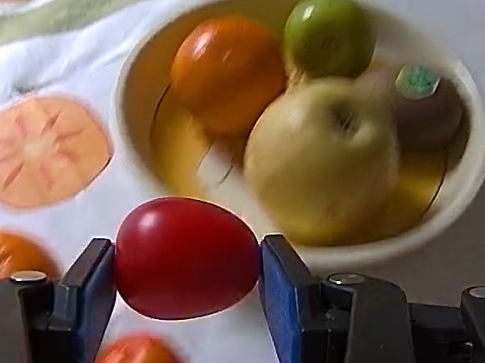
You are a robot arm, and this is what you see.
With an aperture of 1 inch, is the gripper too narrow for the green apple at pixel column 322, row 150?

Yes

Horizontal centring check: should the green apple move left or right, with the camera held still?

Left

